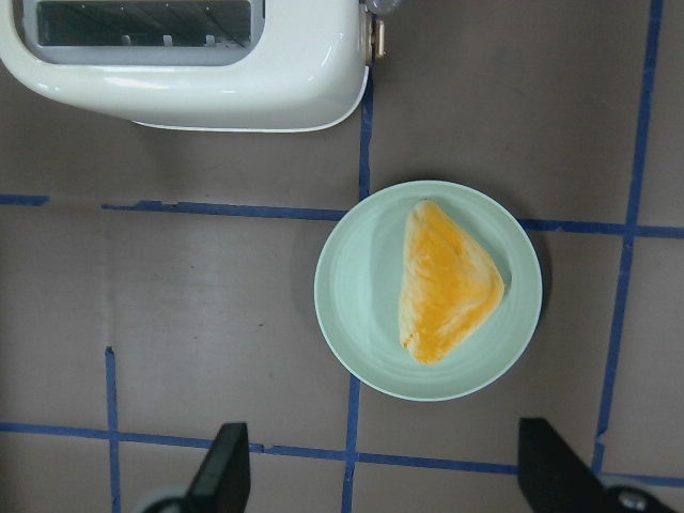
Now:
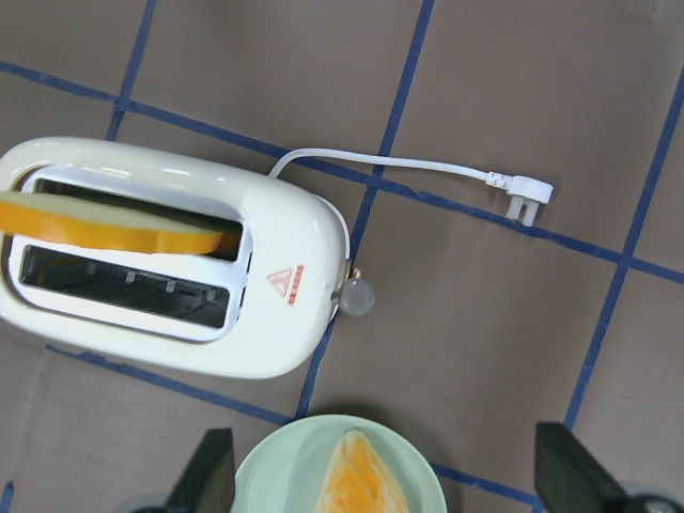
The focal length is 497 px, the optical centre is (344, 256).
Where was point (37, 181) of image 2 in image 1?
out of view
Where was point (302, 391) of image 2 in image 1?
[360, 181]
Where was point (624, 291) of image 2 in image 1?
out of view
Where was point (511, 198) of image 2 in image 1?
out of view
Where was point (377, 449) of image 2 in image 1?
[449, 214]
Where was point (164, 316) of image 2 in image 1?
[198, 54]
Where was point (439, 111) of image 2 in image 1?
out of view
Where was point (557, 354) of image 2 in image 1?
[613, 66]
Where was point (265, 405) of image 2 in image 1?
[327, 205]
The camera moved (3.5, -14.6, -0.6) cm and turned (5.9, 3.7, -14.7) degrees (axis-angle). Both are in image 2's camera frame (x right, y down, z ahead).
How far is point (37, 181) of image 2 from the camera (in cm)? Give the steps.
In image 1: out of view, so can't triangulate
Estimated depth ≈ 30.1 cm
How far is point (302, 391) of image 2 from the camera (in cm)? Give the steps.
In image 1: (360, 181)
Lens distortion: small
Corrected for the turn = (360, 181) rotated by (-5.9, -3.7, 14.7) degrees = (340, 235)
Disparity in y = 235 − 391 = -156 px
Pixels from centre = 235 − 256 = -21 px
Depth = (focal length × move down − pixels from centre × move ahead) ÷ disparity = (497 × (-14.6) − (-21) × (-0.6)) ÷ (-156) = (-7256.2 − 12.6) ÷ (-156) = -7268.8 ÷ (-156) = 46.6 cm
